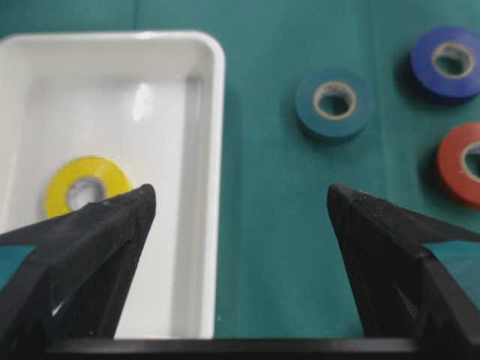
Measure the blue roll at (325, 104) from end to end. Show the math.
Actual span ≈ 6.9 cm
Edges: (295, 104), (373, 104)
Span in pixels = 373 − 295 = 78 px
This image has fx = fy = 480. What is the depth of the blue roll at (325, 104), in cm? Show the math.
Depth = focal length × actual span / span in pixels = 480 × 6.9 / 78 = 42.5 cm
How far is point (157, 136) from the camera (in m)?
0.458
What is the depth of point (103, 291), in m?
0.131
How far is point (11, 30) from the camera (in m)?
0.512
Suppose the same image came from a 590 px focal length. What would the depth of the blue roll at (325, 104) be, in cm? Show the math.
Depth = focal length × actual span / span in pixels = 590 × 6.9 / 78 = 52.2 cm
